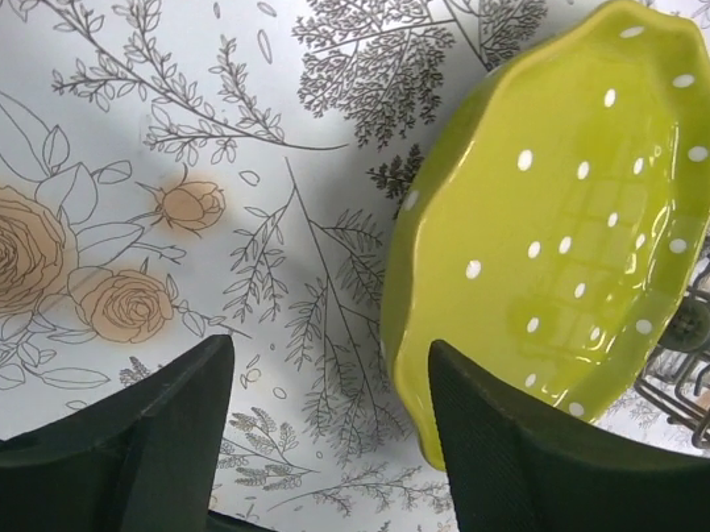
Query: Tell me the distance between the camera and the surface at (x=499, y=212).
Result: 20.0 centimetres
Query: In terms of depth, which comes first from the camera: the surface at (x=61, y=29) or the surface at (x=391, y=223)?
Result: The surface at (x=61, y=29)
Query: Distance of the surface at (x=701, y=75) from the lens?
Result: 19.2 centimetres
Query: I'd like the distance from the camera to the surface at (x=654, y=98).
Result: 20.5 centimetres
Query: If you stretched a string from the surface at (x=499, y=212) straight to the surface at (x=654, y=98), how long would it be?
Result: 7.4 centimetres
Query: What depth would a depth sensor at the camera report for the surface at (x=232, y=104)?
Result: 15.4 centimetres
